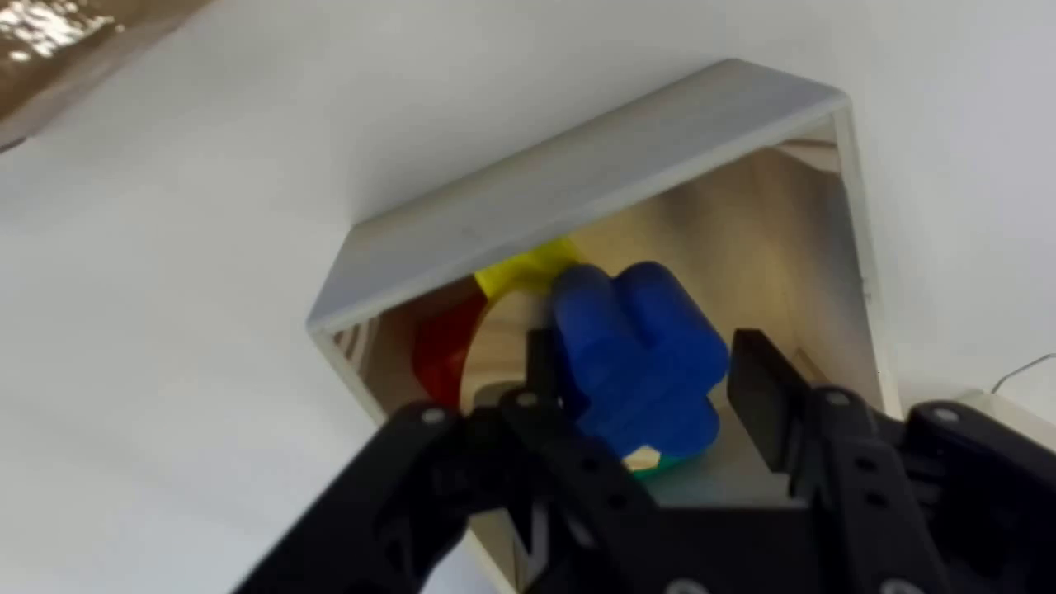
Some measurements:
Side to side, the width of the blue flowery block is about 38 mm.
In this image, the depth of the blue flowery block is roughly 141 mm.
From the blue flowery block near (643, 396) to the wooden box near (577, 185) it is 53 mm.
